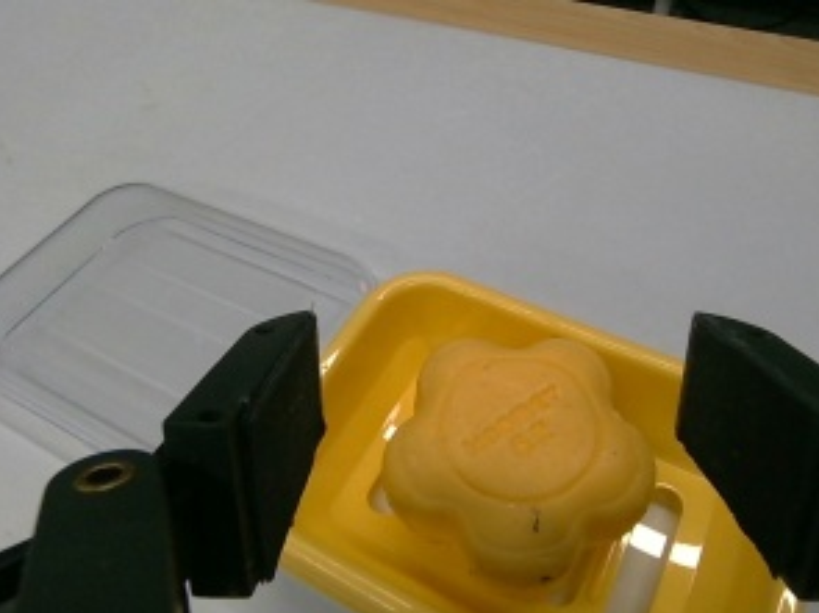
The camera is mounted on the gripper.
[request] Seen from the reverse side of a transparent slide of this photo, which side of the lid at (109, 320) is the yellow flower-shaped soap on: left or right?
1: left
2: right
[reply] 1: left
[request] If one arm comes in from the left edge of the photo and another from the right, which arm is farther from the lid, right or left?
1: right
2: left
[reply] 1: right
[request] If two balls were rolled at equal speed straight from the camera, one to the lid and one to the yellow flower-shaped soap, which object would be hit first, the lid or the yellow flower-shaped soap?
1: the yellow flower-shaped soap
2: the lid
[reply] 1: the yellow flower-shaped soap
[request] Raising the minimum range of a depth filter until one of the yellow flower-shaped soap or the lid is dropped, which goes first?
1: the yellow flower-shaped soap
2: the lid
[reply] 1: the yellow flower-shaped soap
